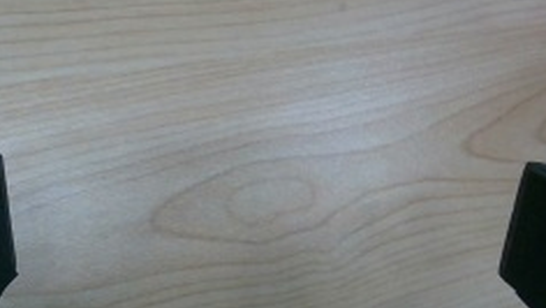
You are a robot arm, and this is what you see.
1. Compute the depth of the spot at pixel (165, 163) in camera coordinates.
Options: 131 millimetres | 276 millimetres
131 millimetres
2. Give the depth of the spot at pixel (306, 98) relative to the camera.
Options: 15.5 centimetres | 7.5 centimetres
15.5 centimetres
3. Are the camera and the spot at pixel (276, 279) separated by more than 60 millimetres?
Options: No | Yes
Yes
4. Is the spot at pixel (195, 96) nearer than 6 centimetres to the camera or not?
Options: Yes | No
No
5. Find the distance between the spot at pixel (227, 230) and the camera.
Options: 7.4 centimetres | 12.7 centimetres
12.7 centimetres
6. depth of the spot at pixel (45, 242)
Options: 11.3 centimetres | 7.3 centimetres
11.3 centimetres
